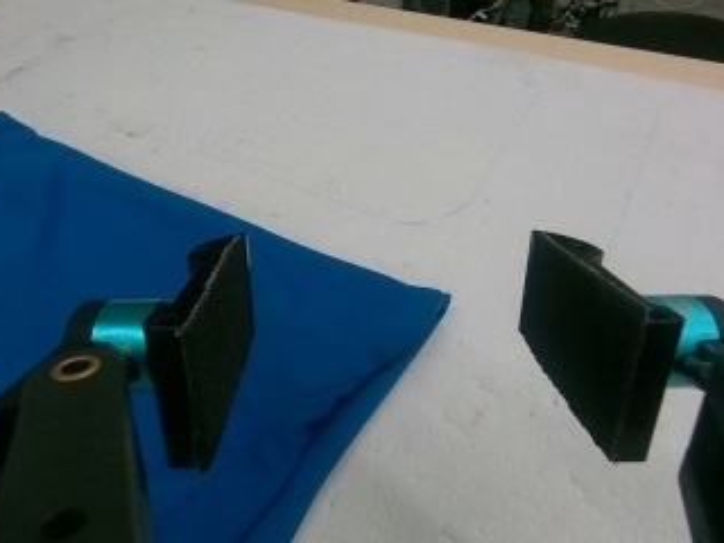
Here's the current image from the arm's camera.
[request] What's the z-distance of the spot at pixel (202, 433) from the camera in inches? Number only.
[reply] 3.0
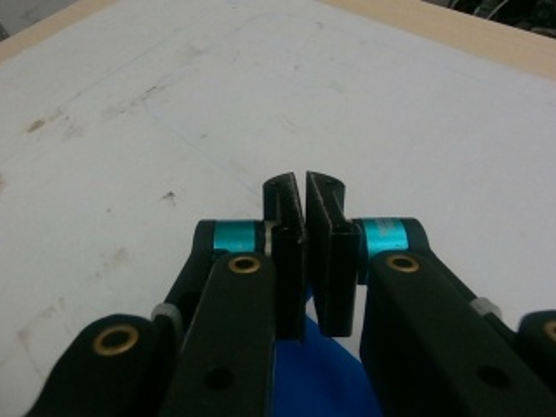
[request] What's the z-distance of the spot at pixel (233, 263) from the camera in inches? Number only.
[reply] 2.9
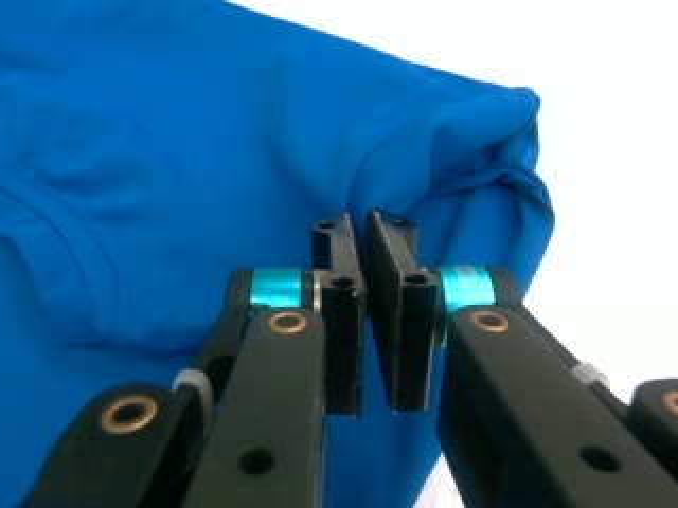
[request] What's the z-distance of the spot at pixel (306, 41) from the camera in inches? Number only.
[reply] 7.5
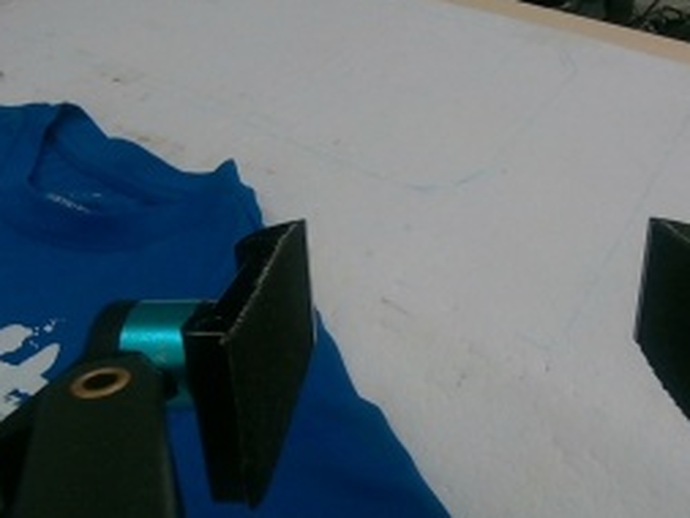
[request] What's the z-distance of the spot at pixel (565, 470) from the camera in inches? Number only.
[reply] 6.8
